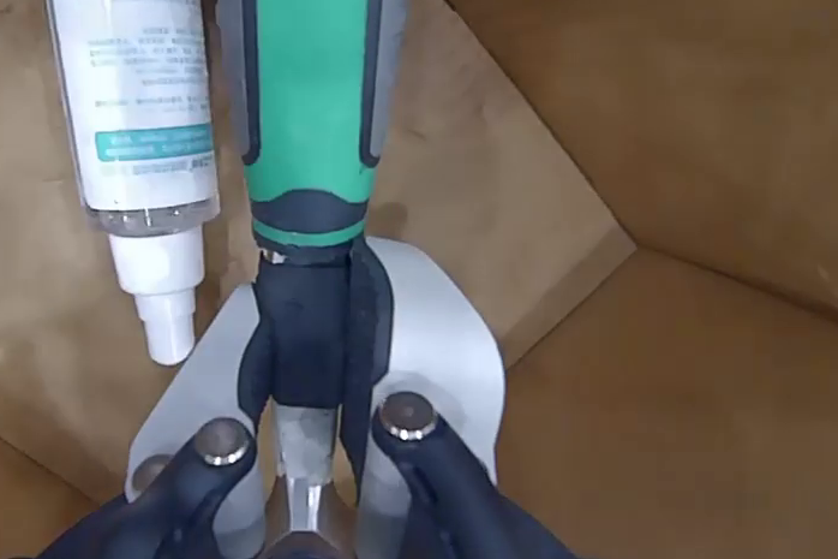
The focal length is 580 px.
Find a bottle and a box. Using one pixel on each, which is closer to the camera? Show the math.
Bottle: pixel (130, 22), depth ≈ 14.8 cm
Box: pixel (784, 22), depth ≈ 10.4 cm
Depths: 10.4 < 14.8
Closer to the camera: box
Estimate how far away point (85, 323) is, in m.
0.207
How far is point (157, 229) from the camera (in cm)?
16.5
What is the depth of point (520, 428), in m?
0.224
